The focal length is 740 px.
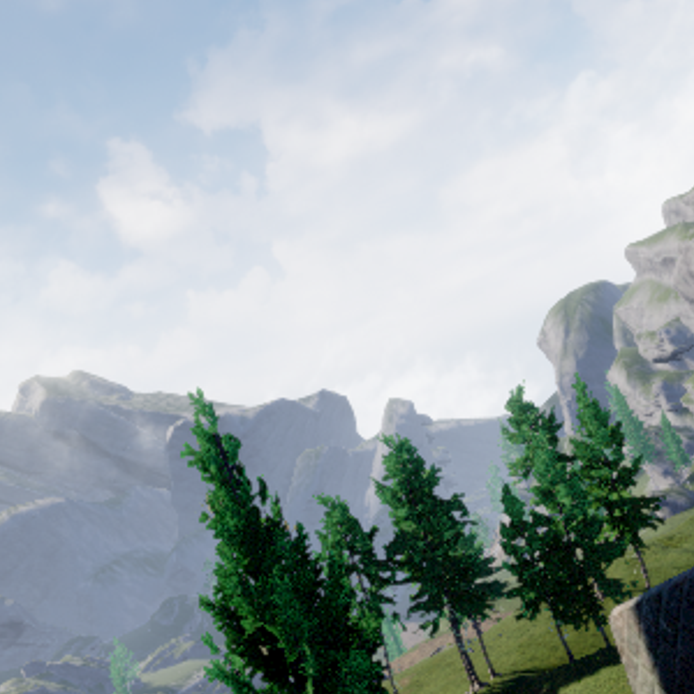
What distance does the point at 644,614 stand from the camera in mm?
3583

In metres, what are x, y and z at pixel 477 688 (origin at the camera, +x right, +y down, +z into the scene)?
(6.49, 17.37, 37.52)

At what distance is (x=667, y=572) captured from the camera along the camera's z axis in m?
46.5

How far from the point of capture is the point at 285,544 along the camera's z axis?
8.91m

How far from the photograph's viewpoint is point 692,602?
307 cm

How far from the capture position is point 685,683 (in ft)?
11.1

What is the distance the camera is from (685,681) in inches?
133

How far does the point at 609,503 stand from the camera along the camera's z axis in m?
42.7

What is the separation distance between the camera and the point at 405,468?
38.1 metres

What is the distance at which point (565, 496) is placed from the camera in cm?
3559
